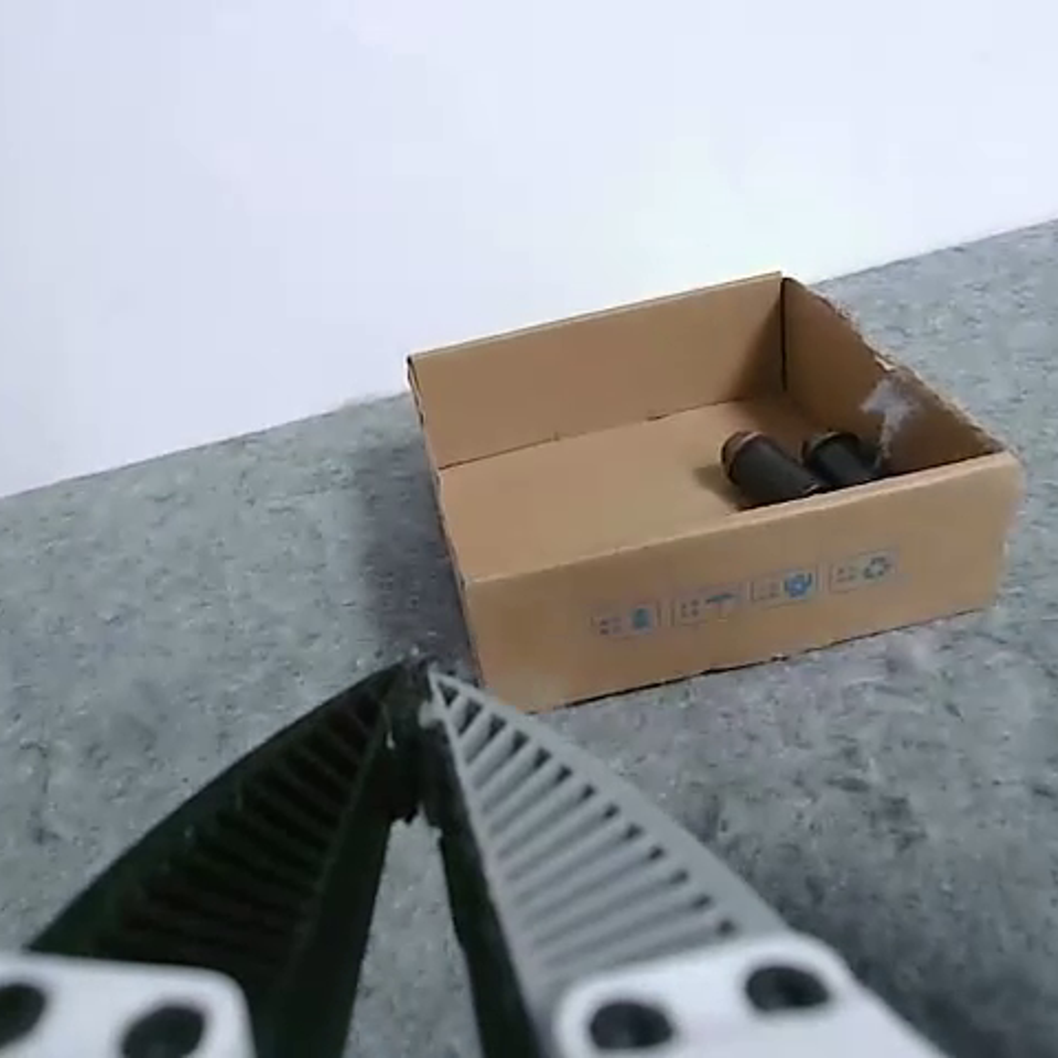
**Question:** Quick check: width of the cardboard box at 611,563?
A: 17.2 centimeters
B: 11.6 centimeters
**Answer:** A

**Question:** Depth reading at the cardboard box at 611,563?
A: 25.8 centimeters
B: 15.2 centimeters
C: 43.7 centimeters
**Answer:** A

